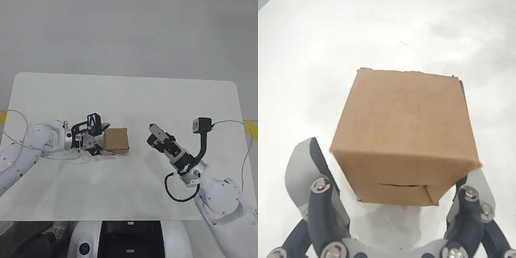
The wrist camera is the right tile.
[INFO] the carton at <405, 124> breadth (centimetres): 7.3
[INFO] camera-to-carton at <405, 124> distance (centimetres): 8.6
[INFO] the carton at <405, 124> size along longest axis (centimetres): 10.4
